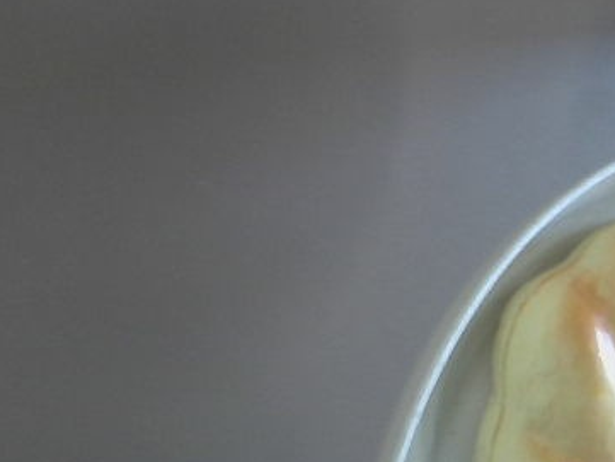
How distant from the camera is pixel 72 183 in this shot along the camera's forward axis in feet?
0.85

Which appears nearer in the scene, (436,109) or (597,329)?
(597,329)

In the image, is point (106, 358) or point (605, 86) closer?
point (106, 358)

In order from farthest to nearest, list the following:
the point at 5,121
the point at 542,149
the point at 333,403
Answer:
the point at 542,149 > the point at 333,403 > the point at 5,121

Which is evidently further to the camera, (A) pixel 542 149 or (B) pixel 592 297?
(A) pixel 542 149

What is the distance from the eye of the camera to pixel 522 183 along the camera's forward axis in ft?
1.06

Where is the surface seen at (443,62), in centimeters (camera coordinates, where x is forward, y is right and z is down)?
(30.6, 5.3, -6.5)

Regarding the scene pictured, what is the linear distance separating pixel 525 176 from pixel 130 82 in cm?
16.2

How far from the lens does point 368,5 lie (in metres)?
0.29

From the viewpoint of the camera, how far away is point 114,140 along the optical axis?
0.865 ft

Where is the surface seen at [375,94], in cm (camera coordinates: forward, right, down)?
(29.7, 2.6, -5.1)

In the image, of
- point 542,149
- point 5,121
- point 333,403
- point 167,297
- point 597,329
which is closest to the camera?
point 597,329

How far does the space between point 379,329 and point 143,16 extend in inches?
5.66

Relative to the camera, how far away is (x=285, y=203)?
11.31 inches

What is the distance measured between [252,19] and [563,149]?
14.2 cm

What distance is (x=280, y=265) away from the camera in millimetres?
289

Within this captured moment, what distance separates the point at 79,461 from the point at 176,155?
0.353 ft

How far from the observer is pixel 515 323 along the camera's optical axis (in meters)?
0.17

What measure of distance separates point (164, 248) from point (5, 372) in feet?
0.21

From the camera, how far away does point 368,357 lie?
0.30 meters

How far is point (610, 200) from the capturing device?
18.8cm

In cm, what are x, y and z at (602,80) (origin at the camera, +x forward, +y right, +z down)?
(33.4, 12.4, -6.3)

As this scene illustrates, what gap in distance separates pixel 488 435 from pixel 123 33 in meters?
0.17
